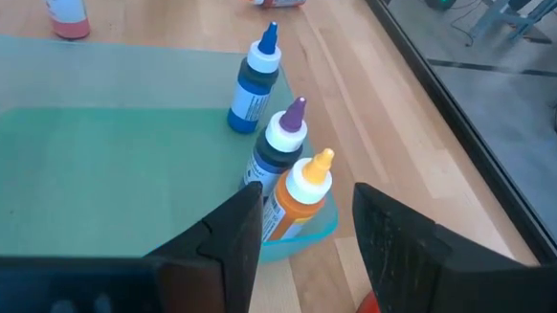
Query: distance camera the surface at column 199, row 27
A rough figure will do. Tell me briefly.
Result: From the viewpoint of this photo, the surface at column 199, row 27 is 0.41 m away.
Query: From where this photo was taken, how far away is the surface at column 323, row 159? A rough figure will do. Tell me briefly.
Result: The surface at column 323, row 159 appears at a camera distance of 0.18 m.
Query: Is the surface at column 449, row 203 more in the foreground than the surface at column 342, row 220? Yes or no?
Result: no
